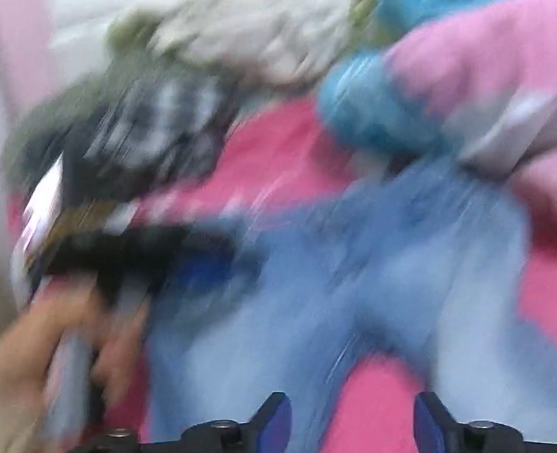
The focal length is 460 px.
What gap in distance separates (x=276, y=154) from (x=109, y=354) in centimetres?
32.1

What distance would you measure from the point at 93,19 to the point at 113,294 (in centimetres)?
71.8

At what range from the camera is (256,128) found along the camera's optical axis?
22.48 inches

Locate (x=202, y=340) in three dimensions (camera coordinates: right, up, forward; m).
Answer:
(-0.049, -0.070, 0.291)

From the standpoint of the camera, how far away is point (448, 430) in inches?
3.68

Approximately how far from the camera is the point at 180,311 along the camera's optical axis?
308mm

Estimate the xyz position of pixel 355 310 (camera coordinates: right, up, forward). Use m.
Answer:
(0.049, -0.054, 0.300)

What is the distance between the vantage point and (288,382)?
261mm

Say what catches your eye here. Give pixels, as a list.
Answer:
- jeans (394, 270)

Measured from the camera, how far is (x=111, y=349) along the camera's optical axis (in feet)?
0.79

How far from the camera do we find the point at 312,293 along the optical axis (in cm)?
31.5

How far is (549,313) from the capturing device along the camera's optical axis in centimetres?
29.9

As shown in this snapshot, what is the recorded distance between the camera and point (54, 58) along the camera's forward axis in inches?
31.02
